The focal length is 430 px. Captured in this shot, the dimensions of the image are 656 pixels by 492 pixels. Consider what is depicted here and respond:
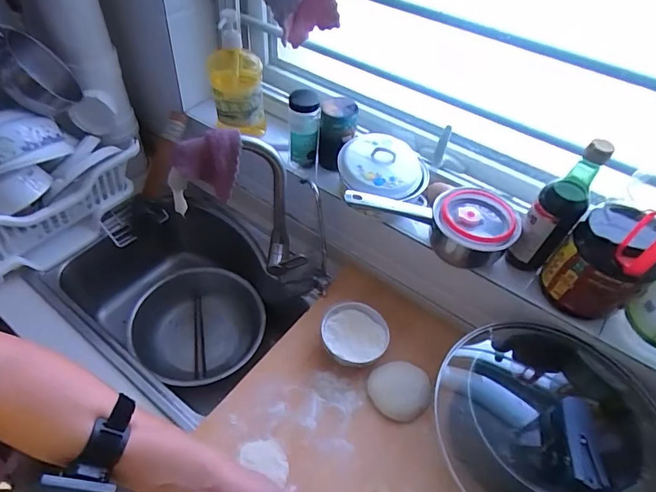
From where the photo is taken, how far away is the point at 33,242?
87.5cm

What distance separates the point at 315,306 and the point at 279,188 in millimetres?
242

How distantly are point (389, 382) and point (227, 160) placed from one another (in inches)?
18.39

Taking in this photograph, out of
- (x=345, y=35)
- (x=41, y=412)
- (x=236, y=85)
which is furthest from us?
(x=236, y=85)

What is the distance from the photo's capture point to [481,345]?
76.0 cm

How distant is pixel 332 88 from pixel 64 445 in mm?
907

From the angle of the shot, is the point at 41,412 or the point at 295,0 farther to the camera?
the point at 295,0

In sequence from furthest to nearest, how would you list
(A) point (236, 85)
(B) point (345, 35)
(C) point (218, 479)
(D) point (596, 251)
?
1. (A) point (236, 85)
2. (B) point (345, 35)
3. (D) point (596, 251)
4. (C) point (218, 479)

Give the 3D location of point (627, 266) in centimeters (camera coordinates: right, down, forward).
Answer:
(40.5, 2.8, 62.0)

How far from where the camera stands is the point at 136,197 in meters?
0.994

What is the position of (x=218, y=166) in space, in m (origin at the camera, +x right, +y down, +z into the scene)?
(-0.183, -0.131, 0.699)

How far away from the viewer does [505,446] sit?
0.729m

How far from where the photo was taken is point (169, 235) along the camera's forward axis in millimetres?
1144

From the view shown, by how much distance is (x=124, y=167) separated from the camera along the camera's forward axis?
984 millimetres

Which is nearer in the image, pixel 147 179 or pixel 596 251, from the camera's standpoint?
pixel 596 251

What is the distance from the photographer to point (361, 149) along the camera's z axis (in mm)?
845

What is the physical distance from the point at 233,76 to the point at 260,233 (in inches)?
13.86

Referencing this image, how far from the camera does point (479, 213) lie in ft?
2.392

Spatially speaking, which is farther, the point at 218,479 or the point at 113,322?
the point at 113,322

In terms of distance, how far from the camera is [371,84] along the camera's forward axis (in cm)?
100.6

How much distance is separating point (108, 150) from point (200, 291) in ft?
1.311

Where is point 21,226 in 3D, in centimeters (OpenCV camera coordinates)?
(-61.4, -3.9, 80.6)

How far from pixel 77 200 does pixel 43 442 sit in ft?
2.042
